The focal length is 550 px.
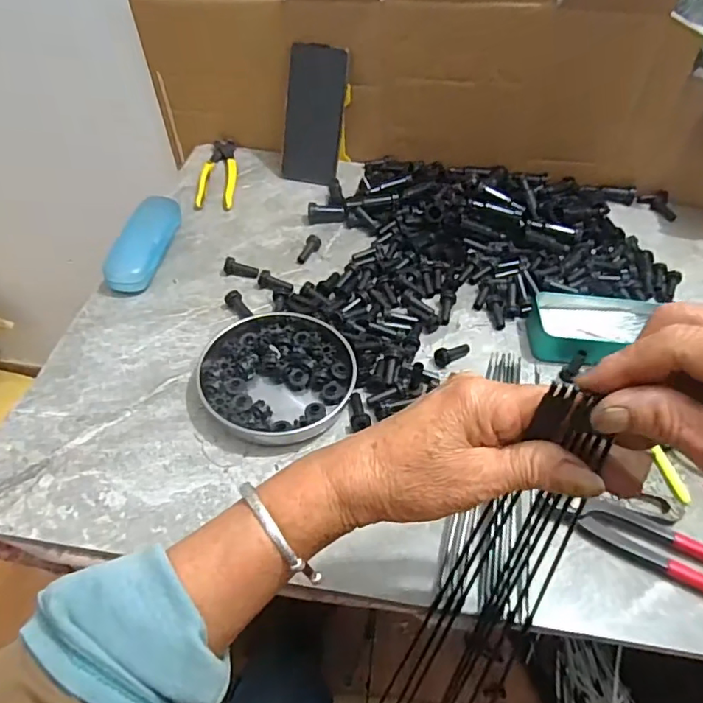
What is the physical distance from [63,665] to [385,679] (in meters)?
0.922

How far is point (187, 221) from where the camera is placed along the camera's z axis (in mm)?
689

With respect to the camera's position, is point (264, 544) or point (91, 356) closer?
point (264, 544)

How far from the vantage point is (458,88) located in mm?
734

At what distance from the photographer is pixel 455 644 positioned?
1032mm

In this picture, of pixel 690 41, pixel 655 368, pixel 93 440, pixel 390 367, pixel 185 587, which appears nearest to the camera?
pixel 655 368

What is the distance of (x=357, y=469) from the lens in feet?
0.844

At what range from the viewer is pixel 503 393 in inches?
9.96

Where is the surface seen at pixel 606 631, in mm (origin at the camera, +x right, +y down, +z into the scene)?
(185, 203, 398)

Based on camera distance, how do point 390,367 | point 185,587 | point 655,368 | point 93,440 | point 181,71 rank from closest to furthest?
point 655,368, point 185,587, point 93,440, point 390,367, point 181,71

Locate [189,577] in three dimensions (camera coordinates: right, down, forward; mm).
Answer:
(-73, 101, 248)

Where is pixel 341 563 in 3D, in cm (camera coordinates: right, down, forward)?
(-0.7, 15.7, 41.0)

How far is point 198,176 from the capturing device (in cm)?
75.2

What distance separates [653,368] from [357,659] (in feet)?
3.160

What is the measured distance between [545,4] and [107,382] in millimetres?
633

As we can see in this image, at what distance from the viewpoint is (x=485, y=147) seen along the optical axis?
80.0cm

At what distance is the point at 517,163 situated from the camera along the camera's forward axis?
0.810 m

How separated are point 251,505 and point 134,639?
7.1 cm

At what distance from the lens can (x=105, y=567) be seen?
25.1cm

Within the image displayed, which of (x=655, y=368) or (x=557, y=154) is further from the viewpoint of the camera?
(x=557, y=154)

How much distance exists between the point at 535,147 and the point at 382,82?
0.238m

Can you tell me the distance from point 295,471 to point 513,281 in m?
0.429

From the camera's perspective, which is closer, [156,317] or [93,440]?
[93,440]
